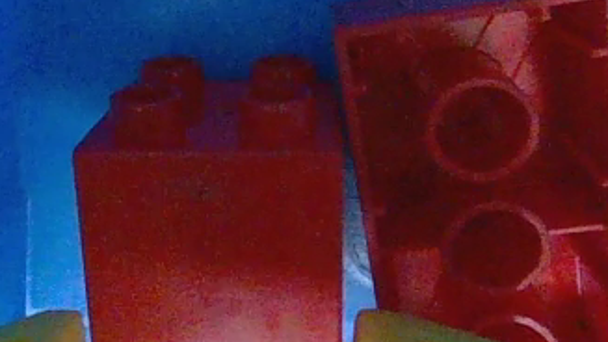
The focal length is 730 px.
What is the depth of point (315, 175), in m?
0.08
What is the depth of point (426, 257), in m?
0.10
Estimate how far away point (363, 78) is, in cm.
9.5
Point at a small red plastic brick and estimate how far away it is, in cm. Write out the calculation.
Pixel: (211, 199)
Edges: (82, 244), (341, 244)
Apparent size = 341 - 82 = 259 px
True size ≈ 3.1 cm
Depth = focal length × true size / apparent size = 730 × 3.1 / 259 = 8.7 cm
